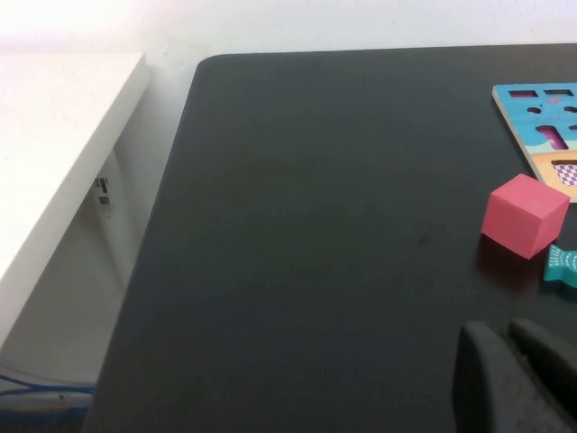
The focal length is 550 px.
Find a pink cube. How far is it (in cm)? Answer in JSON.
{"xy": [526, 212], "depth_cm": 30.6}
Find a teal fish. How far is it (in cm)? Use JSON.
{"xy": [562, 262], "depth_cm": 30.1}
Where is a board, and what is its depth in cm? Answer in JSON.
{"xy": [539, 112], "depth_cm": 45.7}
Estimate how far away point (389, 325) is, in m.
0.283
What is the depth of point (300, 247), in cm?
33.1
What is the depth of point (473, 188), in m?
0.376
